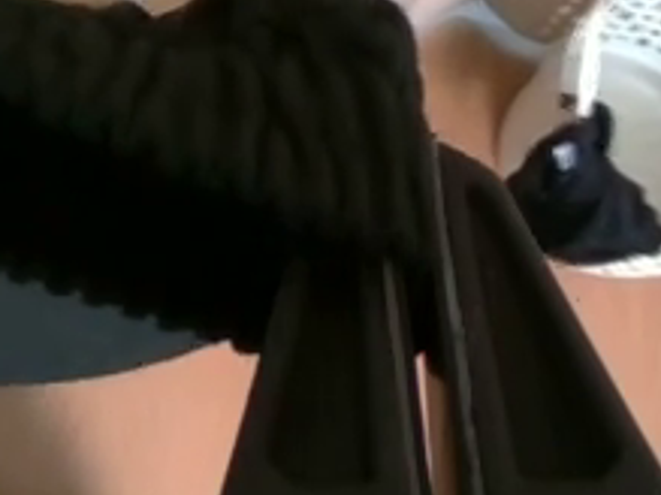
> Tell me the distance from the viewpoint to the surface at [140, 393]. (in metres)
Its depth is about 1.228 metres.
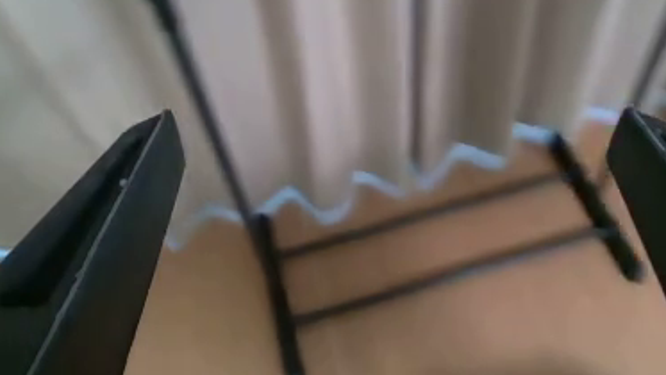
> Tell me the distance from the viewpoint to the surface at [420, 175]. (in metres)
Its depth is about 1.420 metres.
